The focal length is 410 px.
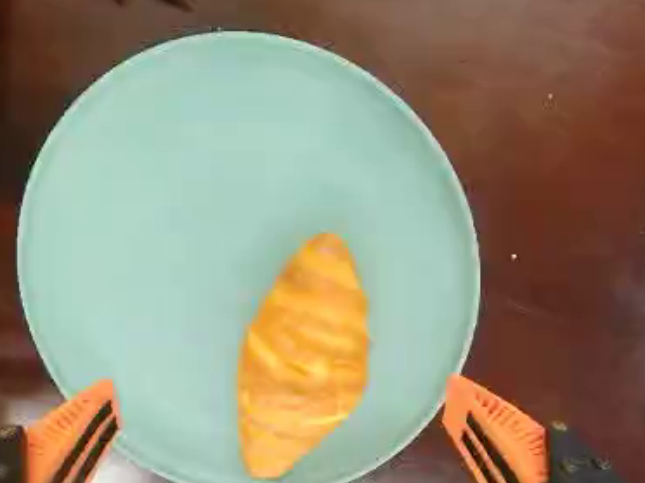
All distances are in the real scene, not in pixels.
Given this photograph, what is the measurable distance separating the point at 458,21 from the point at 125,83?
16.5 cm

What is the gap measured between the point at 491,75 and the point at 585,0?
4.8 cm

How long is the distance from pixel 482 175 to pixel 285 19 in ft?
0.415

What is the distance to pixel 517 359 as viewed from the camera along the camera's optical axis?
232 mm

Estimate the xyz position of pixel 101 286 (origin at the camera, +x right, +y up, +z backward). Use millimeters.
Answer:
(-131, -26, -231)

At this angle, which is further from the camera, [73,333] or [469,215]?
[73,333]

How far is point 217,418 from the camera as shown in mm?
237

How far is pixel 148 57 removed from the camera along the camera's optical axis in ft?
0.693

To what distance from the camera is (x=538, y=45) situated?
21.9cm

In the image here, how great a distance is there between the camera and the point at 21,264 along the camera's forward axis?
224mm

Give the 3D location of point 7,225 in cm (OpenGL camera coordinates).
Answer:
(-19.8, 1.1, -24.4)

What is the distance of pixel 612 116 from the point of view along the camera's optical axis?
0.722 feet

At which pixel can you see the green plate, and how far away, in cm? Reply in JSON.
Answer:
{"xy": [144, 203], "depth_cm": 22.7}

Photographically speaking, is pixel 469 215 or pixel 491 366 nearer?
pixel 469 215

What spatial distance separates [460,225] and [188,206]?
5.59 inches

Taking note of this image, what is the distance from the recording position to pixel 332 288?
0.201 meters

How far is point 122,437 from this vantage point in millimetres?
235
